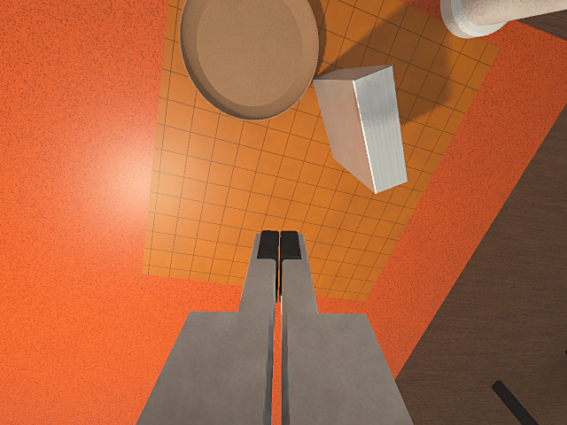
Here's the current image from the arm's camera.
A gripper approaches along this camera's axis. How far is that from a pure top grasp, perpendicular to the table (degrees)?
28
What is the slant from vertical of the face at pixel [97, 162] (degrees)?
90
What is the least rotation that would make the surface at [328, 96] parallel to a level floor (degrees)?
90
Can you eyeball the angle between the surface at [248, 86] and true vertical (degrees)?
90
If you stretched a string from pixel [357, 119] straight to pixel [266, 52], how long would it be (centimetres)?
14.3
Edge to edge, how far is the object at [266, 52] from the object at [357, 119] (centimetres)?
0.4
